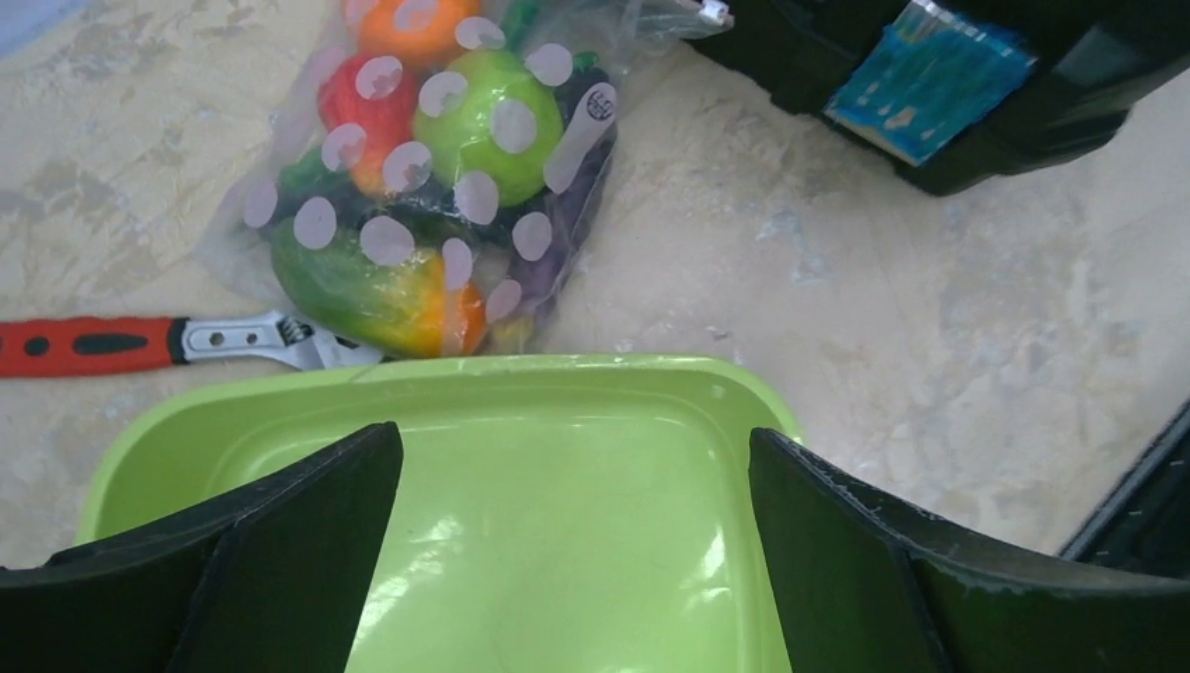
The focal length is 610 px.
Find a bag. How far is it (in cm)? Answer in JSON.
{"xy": [407, 216], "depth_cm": 29.4}
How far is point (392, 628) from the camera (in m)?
0.35
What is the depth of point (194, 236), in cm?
38.1
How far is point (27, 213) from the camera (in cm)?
37.5
